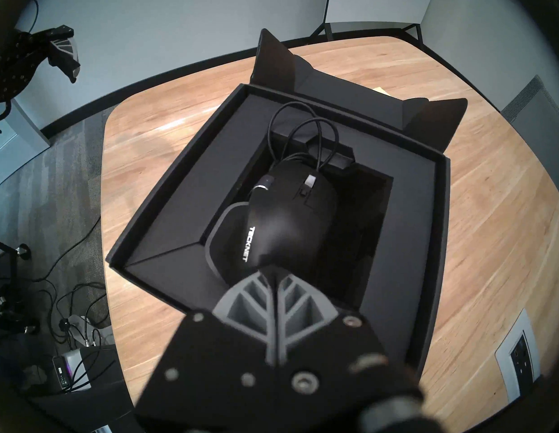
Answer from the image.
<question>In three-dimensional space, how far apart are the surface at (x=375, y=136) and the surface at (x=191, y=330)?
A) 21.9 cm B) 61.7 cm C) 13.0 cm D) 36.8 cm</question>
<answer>A</answer>
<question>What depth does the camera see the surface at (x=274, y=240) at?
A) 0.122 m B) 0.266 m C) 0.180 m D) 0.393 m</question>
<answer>A</answer>
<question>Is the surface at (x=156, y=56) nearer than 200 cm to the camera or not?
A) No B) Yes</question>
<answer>B</answer>
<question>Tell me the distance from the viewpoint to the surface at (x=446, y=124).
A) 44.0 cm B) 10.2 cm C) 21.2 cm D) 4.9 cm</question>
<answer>C</answer>
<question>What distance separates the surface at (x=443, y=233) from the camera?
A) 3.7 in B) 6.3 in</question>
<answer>B</answer>
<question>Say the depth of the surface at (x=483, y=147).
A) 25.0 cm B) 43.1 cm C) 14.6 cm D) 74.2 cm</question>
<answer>B</answer>
